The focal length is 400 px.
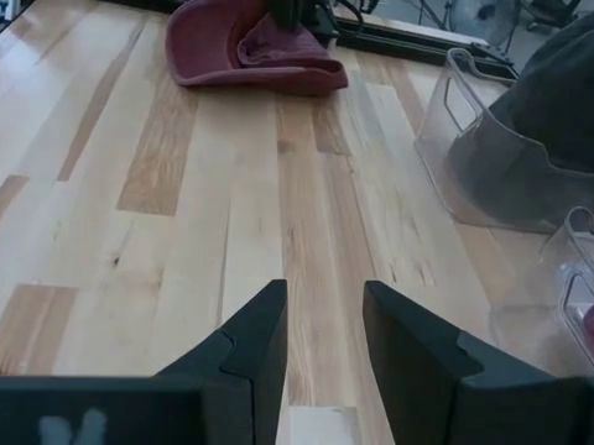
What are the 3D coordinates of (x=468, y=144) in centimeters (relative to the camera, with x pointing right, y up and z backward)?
(15.6, 7.2, -36.9)

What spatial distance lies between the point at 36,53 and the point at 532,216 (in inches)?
21.84

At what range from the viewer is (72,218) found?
0.298m

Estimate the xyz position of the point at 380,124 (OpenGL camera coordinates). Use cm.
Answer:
(10.2, 12.1, -49.6)

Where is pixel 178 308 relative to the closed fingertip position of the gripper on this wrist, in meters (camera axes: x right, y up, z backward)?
(-0.088, -0.039, -0.159)

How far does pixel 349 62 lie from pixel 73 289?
49.7 centimetres

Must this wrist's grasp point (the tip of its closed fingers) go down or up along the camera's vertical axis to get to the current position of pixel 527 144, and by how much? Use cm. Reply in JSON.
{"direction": "up", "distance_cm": 8.2}

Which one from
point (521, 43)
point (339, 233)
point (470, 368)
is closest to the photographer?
point (470, 368)

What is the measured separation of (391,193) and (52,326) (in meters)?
0.311

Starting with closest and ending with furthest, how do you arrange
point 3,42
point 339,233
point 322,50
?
point 339,233 → point 3,42 → point 322,50

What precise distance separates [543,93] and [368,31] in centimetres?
37.4

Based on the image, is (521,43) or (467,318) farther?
(521,43)

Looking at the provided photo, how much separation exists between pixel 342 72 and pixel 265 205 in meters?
0.212

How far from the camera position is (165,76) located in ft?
1.514

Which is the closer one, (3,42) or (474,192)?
(474,192)

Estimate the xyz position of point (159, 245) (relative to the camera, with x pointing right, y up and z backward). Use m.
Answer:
(-0.104, -0.017, -0.299)

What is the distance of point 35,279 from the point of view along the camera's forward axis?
0.258 metres

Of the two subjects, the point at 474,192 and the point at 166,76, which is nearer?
the point at 474,192

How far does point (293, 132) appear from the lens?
1.446 feet

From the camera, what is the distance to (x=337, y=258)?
0.331 m

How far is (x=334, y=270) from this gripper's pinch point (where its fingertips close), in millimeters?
215

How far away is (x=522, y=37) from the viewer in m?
3.608

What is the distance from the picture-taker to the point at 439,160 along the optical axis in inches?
16.58

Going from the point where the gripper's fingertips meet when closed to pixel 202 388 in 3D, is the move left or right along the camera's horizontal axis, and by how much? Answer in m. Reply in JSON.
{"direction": "left", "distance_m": 0.016}

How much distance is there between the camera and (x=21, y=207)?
0.294 m

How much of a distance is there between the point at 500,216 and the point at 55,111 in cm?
44.7

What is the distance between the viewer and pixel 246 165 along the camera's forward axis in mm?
386
